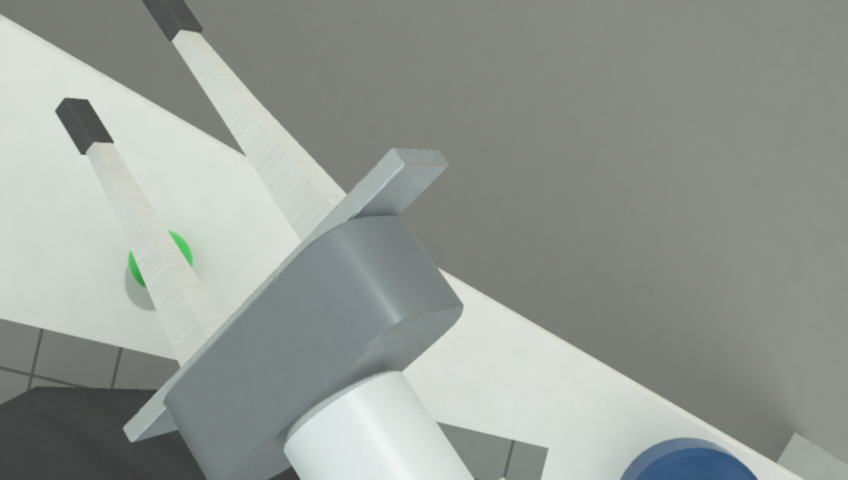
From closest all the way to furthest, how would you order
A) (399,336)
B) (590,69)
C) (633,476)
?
(399,336) → (633,476) → (590,69)

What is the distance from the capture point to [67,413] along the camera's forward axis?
0.601m

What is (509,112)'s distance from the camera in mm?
1382

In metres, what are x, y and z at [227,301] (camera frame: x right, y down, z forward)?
(-0.127, 0.040, 0.675)

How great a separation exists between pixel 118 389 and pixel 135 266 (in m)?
0.091

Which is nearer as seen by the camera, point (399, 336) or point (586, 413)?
point (399, 336)

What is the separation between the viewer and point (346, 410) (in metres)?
0.278

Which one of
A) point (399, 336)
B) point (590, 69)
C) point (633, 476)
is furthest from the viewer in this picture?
point (590, 69)

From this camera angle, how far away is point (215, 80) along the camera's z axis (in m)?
0.312

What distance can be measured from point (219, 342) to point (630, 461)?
17.64 inches

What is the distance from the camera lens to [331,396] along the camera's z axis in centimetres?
28.2

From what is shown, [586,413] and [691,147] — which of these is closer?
[586,413]

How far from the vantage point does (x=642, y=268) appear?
1393mm

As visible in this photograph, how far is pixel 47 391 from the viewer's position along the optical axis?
2.170ft

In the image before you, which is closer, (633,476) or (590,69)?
(633,476)

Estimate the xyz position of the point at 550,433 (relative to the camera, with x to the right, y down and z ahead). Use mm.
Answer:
(82, 126, 680)

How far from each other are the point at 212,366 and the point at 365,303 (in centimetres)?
5.5

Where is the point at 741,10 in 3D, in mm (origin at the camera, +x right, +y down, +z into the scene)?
(419, -303, 1377)

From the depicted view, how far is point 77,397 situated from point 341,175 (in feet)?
2.525

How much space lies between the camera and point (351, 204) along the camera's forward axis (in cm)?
27.9

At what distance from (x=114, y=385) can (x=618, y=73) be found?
896 millimetres

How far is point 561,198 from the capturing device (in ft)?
4.554

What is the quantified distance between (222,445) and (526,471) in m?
0.416
